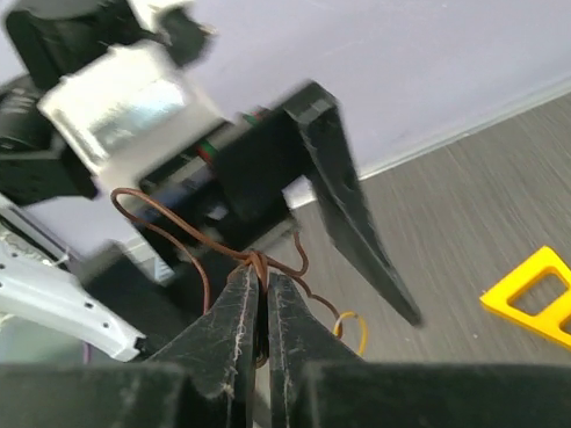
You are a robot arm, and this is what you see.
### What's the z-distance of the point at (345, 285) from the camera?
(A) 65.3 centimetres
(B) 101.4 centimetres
A

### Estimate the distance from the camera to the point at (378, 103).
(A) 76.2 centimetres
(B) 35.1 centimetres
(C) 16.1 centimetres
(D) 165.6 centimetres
A

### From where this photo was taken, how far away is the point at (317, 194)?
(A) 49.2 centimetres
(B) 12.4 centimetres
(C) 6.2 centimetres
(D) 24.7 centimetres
D

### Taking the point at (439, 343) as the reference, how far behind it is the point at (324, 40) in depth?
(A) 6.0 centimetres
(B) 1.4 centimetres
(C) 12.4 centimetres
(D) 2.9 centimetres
C

